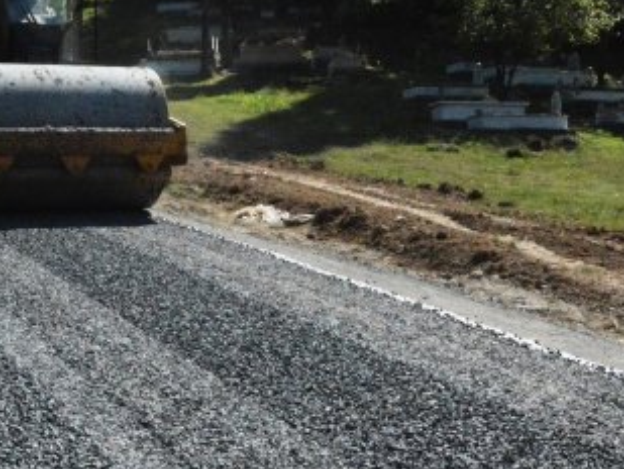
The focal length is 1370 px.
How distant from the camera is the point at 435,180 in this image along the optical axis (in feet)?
64.6

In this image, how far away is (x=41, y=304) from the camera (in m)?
8.74

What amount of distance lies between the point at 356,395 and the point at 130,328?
190 cm

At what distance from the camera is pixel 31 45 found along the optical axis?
14991 millimetres

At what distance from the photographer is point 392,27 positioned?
43466 mm

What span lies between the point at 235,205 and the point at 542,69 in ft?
62.8

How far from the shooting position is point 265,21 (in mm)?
48380

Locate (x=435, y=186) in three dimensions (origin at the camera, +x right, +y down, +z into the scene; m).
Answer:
(1.64, -0.63, 18.33)

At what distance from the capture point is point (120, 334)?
792 cm

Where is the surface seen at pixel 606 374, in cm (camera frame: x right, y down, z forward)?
(157, 75, 732)

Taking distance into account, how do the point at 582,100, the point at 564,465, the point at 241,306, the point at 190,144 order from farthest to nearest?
the point at 582,100
the point at 190,144
the point at 241,306
the point at 564,465

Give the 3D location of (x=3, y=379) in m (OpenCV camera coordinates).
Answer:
(-1.56, 0.73, 6.89)

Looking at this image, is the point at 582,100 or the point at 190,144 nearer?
the point at 190,144

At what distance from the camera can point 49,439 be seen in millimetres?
5913

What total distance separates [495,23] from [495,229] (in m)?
17.2

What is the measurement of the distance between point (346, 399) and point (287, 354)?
95 cm

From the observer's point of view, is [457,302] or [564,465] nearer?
[564,465]

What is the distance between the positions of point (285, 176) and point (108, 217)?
5475mm

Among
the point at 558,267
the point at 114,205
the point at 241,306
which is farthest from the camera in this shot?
the point at 114,205

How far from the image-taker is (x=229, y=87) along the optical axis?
1375 inches

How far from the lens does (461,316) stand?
916 centimetres

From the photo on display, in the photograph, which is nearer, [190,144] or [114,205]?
[114,205]

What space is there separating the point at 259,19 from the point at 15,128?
35.8m
